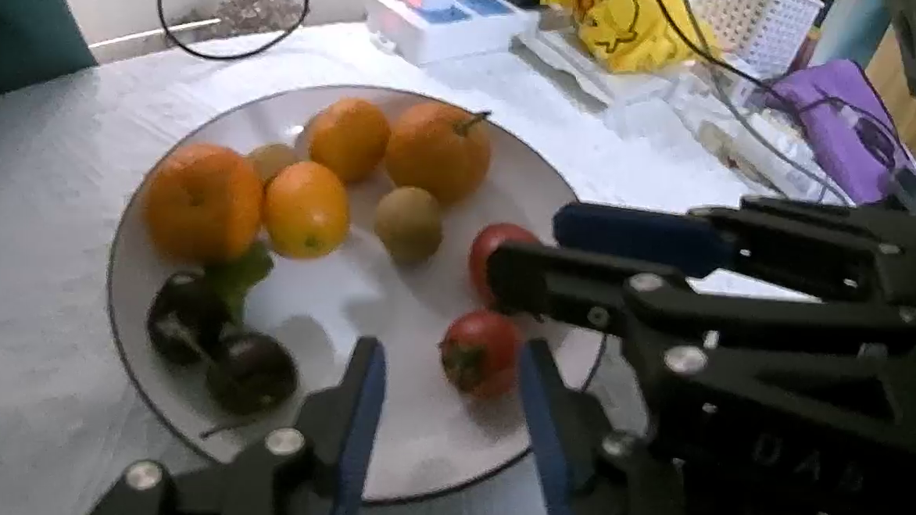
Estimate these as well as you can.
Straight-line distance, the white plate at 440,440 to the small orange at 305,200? My estimate is 9.0 cm.
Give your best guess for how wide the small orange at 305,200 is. Around 3.0 cm across.
